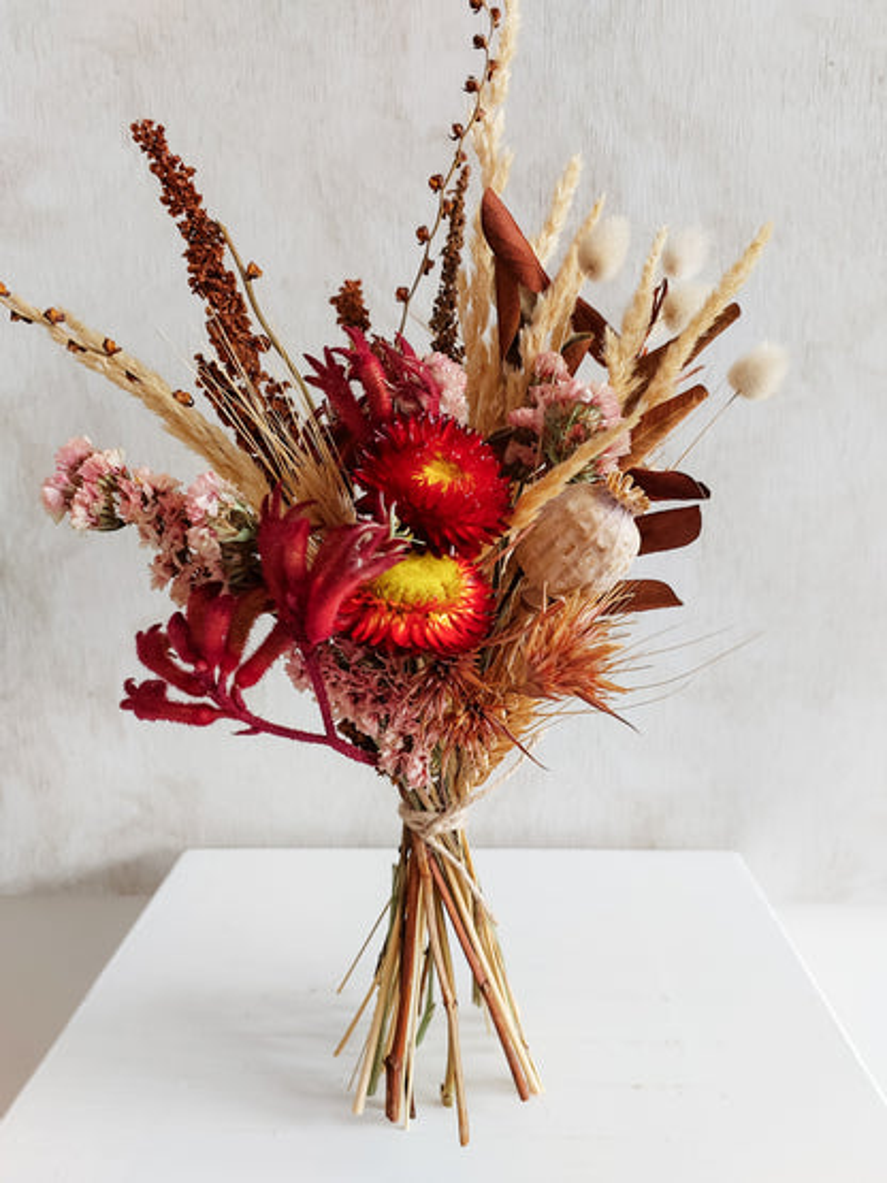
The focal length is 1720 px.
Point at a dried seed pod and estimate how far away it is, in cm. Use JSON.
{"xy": [578, 544], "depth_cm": 56.6}
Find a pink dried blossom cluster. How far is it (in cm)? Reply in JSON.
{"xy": [156, 514], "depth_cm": 57.7}
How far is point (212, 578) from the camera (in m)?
0.576
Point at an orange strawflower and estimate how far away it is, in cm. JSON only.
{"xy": [423, 606], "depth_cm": 56.1}
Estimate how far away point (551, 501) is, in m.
0.578
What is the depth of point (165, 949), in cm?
78.8
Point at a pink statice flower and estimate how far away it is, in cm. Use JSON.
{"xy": [376, 706], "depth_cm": 59.7}
